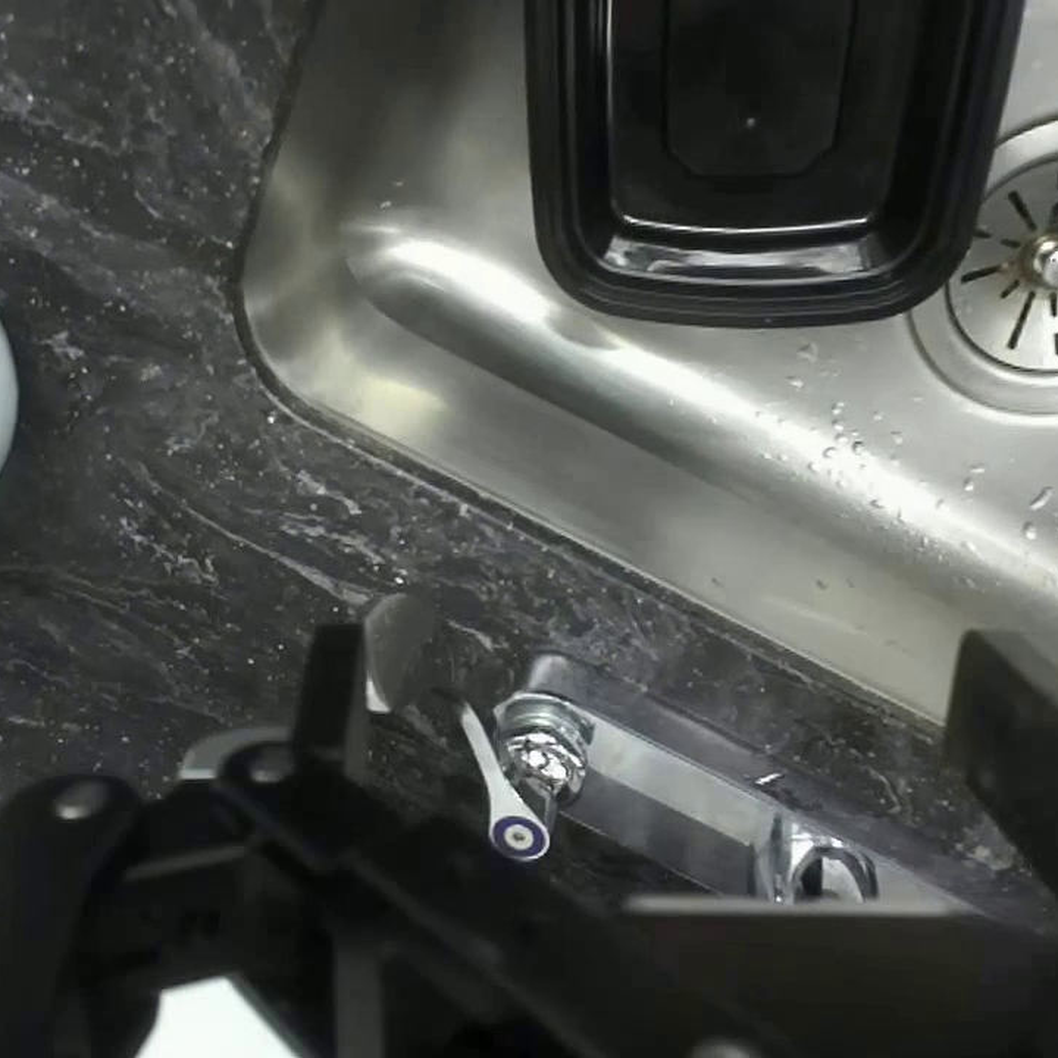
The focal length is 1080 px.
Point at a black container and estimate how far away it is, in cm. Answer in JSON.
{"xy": [764, 130], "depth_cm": 40.4}
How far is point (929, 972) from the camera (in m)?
0.09
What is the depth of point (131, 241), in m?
0.33
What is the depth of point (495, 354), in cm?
43.9
